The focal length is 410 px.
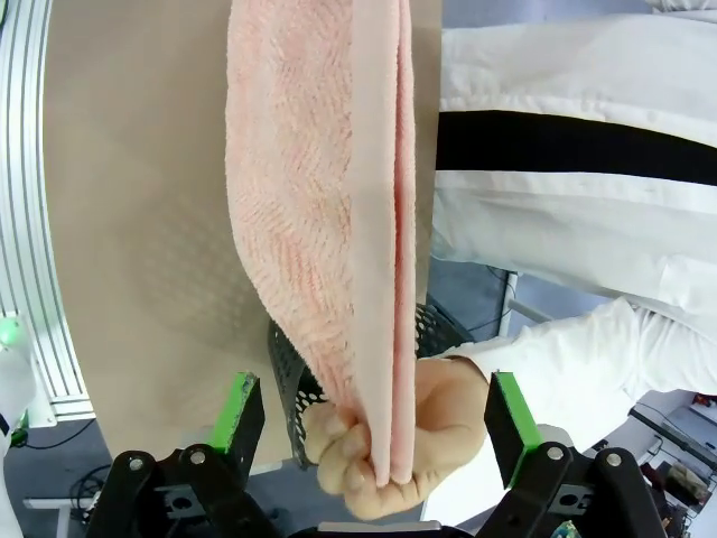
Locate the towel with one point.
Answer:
(326,224)

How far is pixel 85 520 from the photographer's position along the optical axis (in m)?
1.346

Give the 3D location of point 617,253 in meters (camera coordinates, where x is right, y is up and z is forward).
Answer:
(0.319, 0.028, 0.429)

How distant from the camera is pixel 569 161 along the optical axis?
0.444 metres

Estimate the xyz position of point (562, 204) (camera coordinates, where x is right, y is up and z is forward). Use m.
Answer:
(0.261, 0.092, 0.470)

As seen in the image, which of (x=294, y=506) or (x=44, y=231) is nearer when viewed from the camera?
(x=44, y=231)

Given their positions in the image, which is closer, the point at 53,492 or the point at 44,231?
the point at 44,231

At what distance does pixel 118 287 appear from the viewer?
1.638 feet

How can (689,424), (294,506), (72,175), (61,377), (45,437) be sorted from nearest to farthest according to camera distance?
(72,175)
(61,377)
(45,437)
(294,506)
(689,424)

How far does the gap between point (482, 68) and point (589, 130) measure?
20.7 centimetres

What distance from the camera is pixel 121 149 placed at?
1.472ft

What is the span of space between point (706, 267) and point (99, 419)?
0.872 metres

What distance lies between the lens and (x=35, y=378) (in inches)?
22.64

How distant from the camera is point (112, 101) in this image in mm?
422

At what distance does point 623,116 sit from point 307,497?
215.8cm

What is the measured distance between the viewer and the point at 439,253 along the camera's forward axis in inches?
28.97

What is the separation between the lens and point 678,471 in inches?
152.18

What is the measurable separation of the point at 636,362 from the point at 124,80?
0.752 metres
